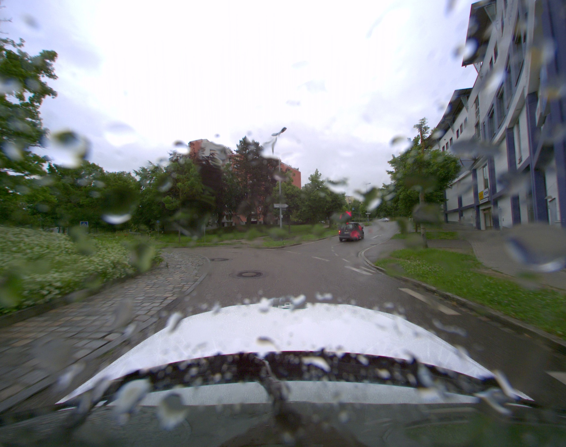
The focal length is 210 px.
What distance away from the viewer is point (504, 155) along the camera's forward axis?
18.5m

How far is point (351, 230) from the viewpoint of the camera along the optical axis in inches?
765

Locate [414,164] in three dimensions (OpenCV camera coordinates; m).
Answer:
(5.93, -2.64, 9.87)

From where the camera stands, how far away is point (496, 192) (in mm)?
21369

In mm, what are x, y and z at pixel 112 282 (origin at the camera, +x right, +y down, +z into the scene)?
(-4206, 1422, 5103)

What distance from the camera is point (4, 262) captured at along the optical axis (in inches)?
177

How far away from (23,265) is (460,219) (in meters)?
46.5

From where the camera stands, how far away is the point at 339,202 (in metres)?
45.8

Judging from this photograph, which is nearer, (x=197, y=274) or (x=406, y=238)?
(x=197, y=274)

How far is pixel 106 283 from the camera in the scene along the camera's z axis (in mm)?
4978

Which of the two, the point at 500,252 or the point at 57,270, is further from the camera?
the point at 500,252

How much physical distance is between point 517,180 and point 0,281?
2508 cm

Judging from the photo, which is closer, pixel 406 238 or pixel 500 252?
pixel 500 252

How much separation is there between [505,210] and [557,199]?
18.3 m

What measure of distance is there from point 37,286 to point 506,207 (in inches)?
1132

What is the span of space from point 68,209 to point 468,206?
5058 cm

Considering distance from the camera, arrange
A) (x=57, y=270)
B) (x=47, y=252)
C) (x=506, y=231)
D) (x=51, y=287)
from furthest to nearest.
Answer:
(x=506, y=231), (x=47, y=252), (x=57, y=270), (x=51, y=287)

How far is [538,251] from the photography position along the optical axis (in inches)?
351

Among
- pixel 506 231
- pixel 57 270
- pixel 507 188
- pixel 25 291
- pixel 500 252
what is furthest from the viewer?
pixel 506 231

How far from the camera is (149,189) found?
4019 centimetres

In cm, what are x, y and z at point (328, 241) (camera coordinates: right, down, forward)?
(414, 184, 2097)

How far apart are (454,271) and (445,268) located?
358 mm

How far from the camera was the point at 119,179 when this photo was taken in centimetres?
5290
